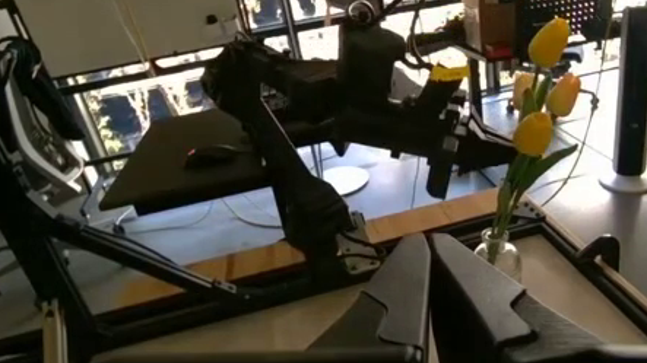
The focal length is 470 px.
depth to pixel (323, 248) = 0.7 metres
pixel (21, 43) distance from viewpoint = 2.3 metres
camera-nearest of pixel (100, 34) and pixel (551, 233) = pixel (551, 233)
